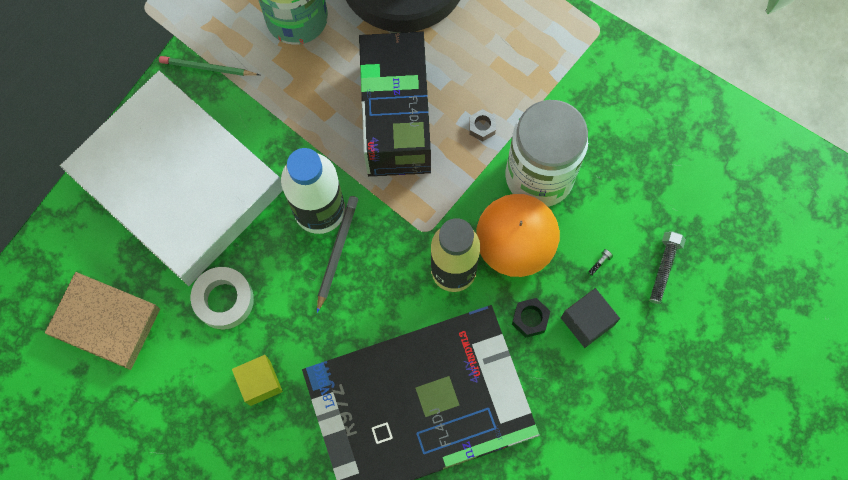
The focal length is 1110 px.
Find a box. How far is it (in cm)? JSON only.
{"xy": [103, 320], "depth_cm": 104.3}
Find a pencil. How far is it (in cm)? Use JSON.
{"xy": [336, 251], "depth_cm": 107.2}
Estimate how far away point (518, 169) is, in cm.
101.7
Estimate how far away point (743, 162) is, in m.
1.102
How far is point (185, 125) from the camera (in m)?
1.076
